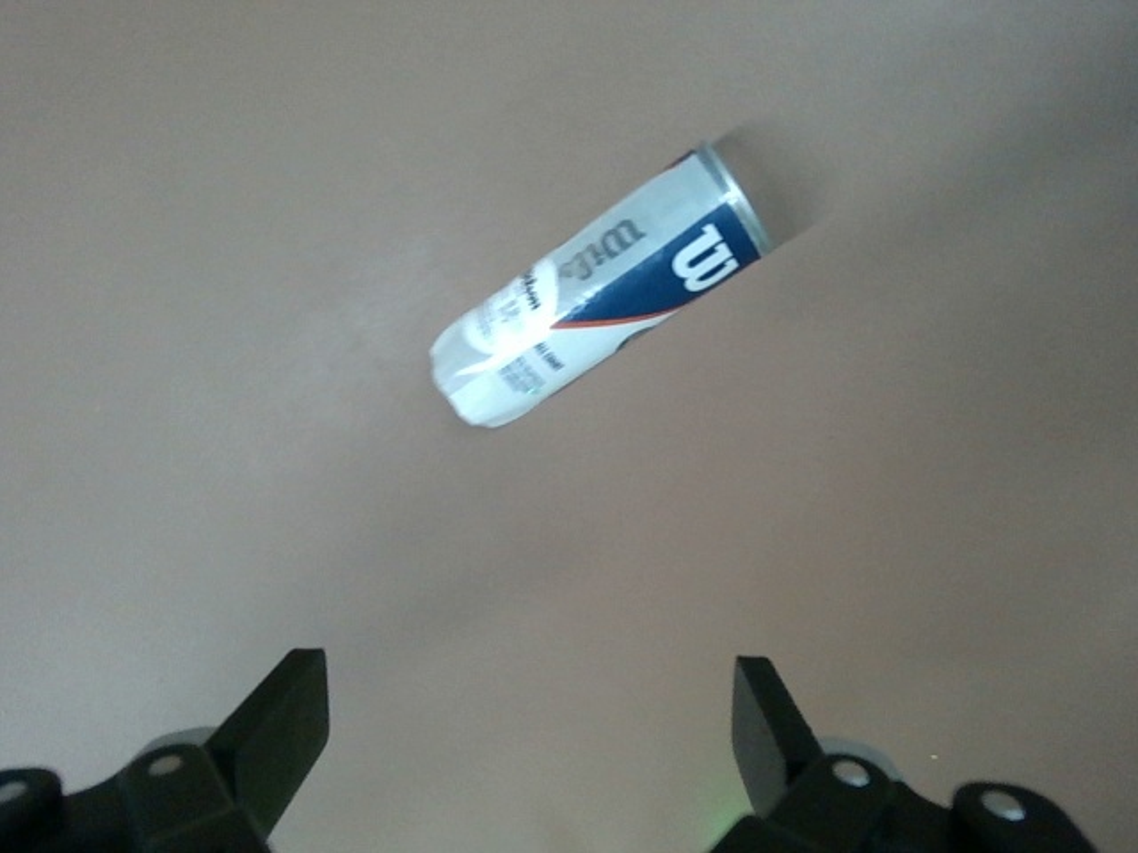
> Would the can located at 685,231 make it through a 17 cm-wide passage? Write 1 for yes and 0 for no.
1
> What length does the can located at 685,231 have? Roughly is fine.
approx. 21 cm
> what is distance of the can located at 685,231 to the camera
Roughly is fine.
approx. 38 cm
